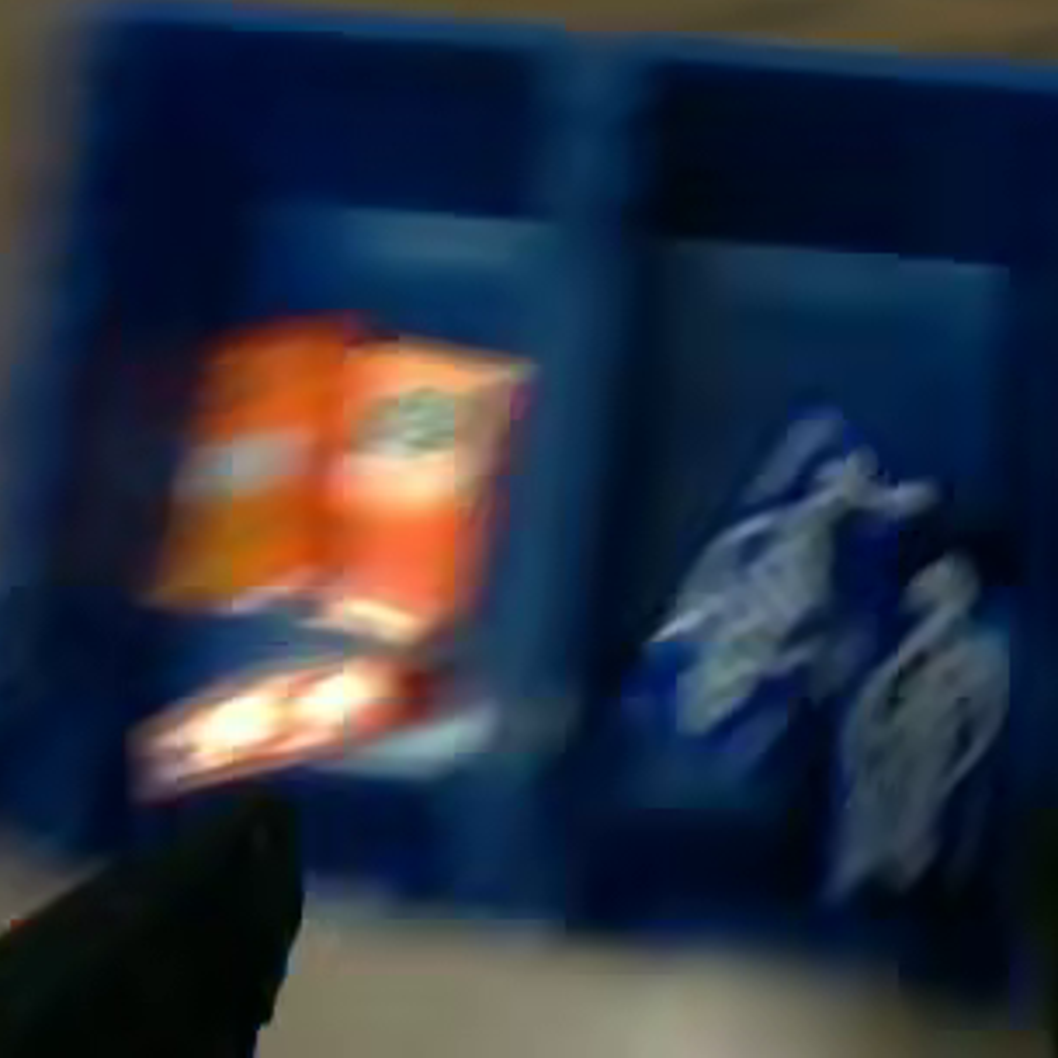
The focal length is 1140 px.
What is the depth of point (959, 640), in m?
0.225
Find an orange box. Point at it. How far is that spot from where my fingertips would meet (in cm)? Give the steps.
Where the fingertips would meet: at (674, 793), depth: about 9.9 cm
Orange box: at (248, 522), depth: about 23.9 cm
Ahead = object depth - fingertip depth = 23.9 - 9.9 = 14.0 cm
Right of the fingertips: about -8.9 cm
Down from the fingertips: about -1.4 cm
Total distance = sqrt(ahead^2 + right^2 + down^2) = sqrt(14.0^2 + (-8.9)^2 + (-1.4)^2) = 16.6 cm
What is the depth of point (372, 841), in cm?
23.3
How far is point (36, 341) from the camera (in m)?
0.192
